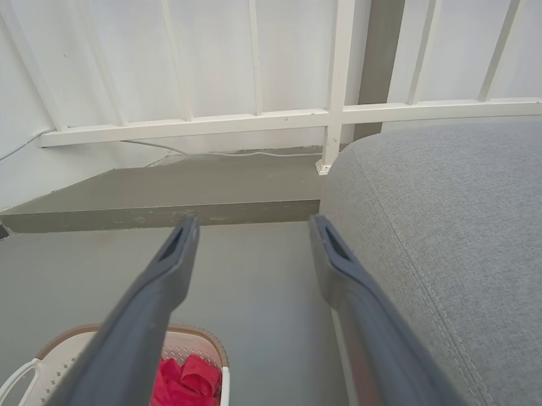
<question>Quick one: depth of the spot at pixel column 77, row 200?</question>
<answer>31.0 inches</answer>
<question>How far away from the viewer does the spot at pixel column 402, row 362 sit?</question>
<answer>2.3 inches</answer>
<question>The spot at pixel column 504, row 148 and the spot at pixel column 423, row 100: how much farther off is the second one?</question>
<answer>18.5 inches</answer>
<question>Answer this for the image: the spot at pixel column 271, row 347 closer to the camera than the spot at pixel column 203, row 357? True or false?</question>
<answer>false</answer>
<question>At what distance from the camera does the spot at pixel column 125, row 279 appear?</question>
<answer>25.0 inches</answer>
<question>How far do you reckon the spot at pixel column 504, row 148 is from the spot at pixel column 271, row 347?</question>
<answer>18.1 inches</answer>
